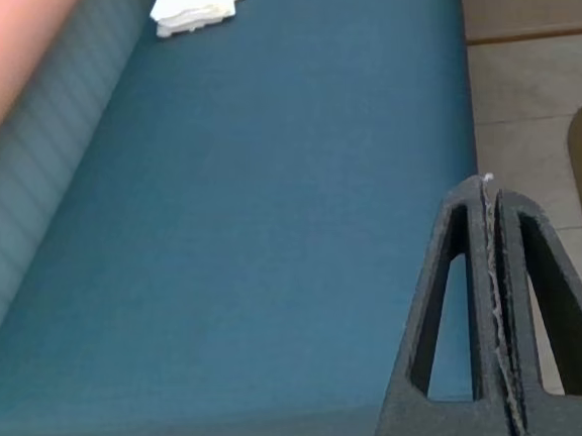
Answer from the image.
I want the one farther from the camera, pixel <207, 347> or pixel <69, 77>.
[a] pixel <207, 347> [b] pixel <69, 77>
b

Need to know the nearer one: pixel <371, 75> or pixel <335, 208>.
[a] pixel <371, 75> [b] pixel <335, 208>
b

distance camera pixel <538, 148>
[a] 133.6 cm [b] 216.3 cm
a

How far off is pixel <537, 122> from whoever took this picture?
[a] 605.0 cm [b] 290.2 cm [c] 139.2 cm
c

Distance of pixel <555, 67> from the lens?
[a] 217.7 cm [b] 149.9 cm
b

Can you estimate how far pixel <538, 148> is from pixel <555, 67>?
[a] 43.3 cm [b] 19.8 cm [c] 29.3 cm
c

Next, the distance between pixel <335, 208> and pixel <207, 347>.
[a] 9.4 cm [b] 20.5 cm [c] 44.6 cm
b

